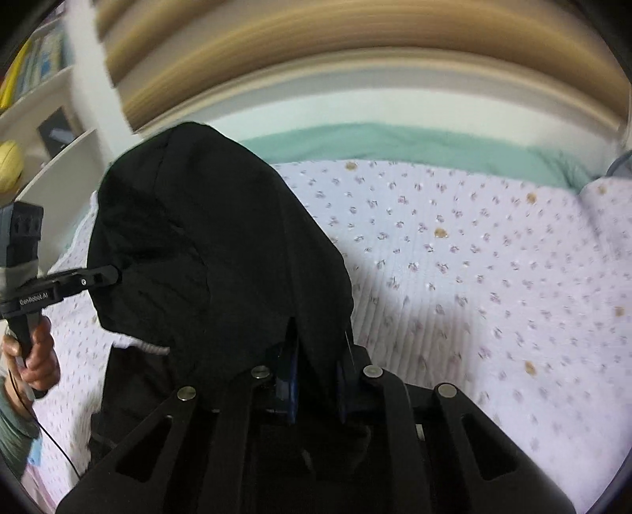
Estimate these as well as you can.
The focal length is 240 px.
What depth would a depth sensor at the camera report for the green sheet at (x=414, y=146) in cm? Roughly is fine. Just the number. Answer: 38
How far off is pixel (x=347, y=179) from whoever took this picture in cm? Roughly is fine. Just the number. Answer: 39
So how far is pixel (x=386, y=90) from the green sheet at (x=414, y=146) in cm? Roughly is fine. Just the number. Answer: 13
